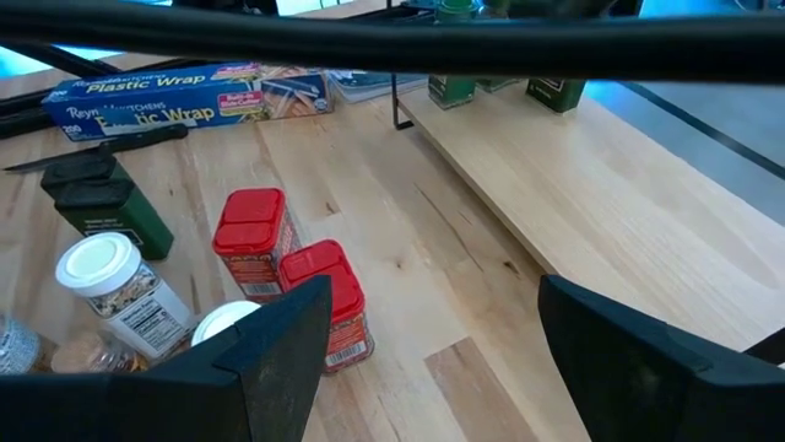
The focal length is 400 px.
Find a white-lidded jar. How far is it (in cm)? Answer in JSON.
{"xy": [104, 271], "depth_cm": 24.8}
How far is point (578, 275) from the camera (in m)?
0.309
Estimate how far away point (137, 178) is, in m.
0.466
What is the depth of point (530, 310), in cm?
33.8
